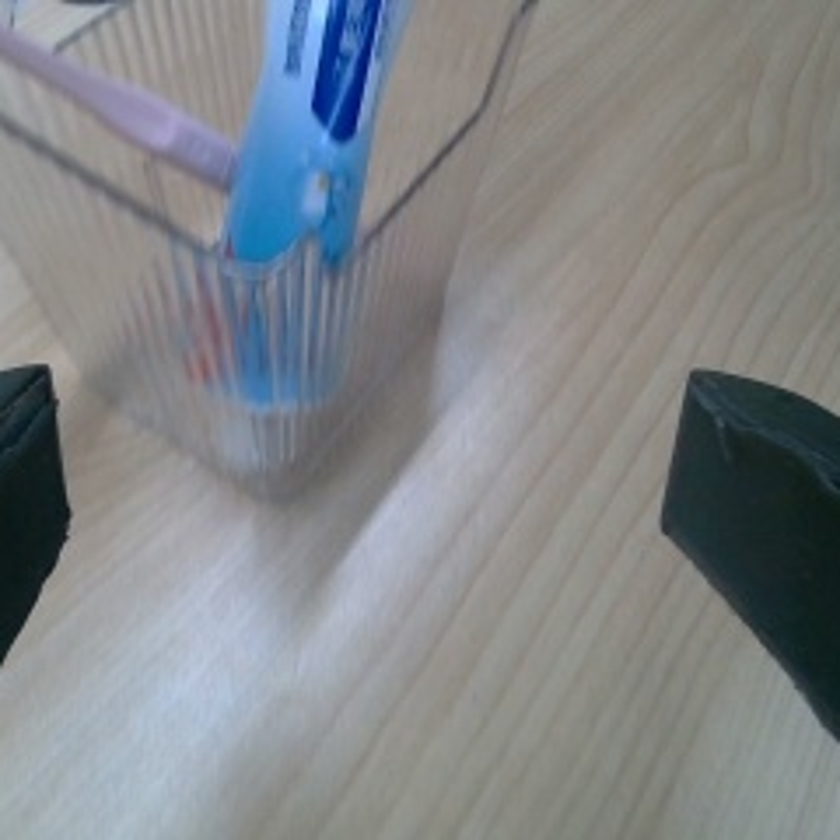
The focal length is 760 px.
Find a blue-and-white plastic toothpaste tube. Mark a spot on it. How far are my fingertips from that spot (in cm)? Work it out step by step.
Where the fingertips would meet: pixel (386, 433), depth ≈ 11.2 cm
Blue-and-white plastic toothpaste tube: pixel (330, 36), depth ≈ 15.4 cm
Ahead = object depth - fingertip depth = 15.4 - 11.2 = 4.2 cm
Right of the fingertips ≈ -0.7 cm
Down from the fingertips ≈ -8.0 cm
Distance = √(ahead² + right² + down²) = √(4.2² + (-0.7)² + (-8.0)²) = 9.1 cm
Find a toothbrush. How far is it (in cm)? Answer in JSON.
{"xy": [141, 117], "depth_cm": 18.5}
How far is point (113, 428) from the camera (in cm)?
23.1
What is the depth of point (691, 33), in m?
0.34
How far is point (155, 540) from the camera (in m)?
0.21
